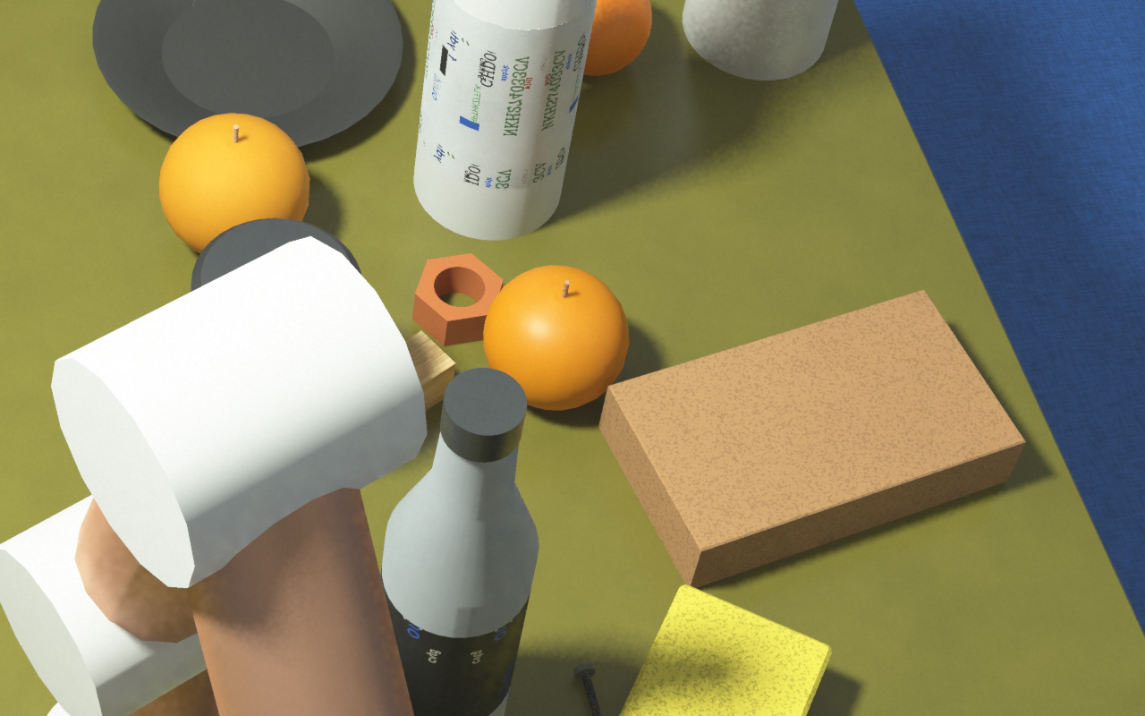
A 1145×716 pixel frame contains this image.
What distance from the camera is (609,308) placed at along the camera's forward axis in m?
1.114

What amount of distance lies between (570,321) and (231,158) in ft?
0.590

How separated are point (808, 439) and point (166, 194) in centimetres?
32.6

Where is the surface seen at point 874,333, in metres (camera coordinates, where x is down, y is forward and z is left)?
(-0.012, 1.154, -0.146)

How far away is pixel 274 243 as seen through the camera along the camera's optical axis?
104.4 centimetres

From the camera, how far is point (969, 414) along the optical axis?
113.2 centimetres

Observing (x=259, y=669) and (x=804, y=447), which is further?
(x=804, y=447)

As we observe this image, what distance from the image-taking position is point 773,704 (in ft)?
3.360

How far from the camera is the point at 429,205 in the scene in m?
1.204

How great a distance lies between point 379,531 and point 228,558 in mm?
414

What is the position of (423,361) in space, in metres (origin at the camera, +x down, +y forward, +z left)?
(0.001, 1.123, 0.070)

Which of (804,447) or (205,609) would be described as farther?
(804,447)

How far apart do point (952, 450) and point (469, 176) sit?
26.8cm

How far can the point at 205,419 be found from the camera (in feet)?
2.153

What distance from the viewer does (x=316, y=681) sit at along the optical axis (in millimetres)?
693

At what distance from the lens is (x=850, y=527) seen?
1.116 metres

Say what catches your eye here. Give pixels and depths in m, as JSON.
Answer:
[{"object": "bolt", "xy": [585, 676], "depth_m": 1.053}, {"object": "nut", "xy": [460, 281], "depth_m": 1.174}]

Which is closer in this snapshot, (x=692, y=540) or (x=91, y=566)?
(x=91, y=566)
